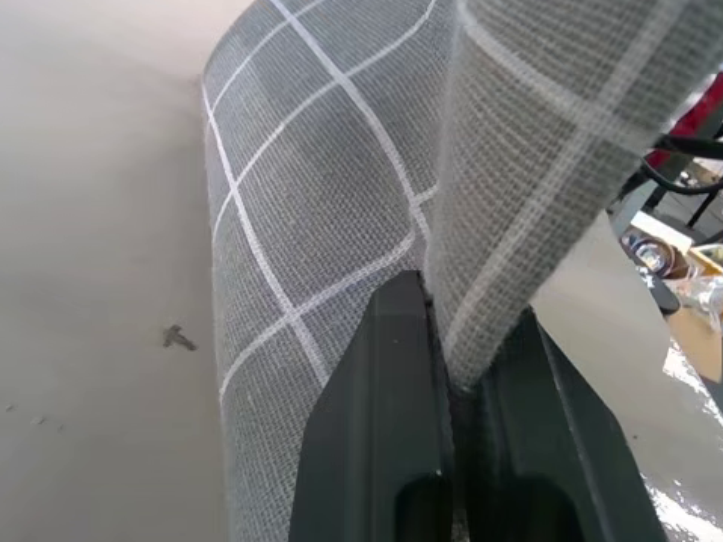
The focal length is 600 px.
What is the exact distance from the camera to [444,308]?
6.9cm

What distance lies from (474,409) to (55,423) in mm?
85

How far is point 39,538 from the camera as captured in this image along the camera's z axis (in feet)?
0.316

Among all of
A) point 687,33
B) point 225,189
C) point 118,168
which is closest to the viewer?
point 687,33

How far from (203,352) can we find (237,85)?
0.083 meters

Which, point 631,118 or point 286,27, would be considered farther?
point 286,27

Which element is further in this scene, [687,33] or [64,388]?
[64,388]

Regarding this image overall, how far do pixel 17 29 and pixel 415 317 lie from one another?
256 millimetres

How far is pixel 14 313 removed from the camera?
0.426 feet

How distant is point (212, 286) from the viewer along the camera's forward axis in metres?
0.157

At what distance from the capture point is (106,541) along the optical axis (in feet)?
0.324

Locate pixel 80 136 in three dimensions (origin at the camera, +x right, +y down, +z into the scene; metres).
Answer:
(-0.092, -0.044, 0.196)

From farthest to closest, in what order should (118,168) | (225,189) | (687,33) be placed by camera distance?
(118,168), (225,189), (687,33)

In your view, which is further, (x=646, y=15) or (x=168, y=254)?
(x=168, y=254)

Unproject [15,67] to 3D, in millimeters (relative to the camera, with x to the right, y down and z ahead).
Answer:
(-128, -76, 220)

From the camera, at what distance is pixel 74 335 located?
0.130 meters

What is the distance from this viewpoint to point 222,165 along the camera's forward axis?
163 mm

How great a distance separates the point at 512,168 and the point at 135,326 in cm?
10.2

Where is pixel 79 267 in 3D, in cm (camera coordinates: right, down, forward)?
(-6.9, -0.1, 14.7)

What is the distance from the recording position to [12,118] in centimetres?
19.1

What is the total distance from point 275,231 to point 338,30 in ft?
0.189

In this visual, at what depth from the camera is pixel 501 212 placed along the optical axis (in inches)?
2.52
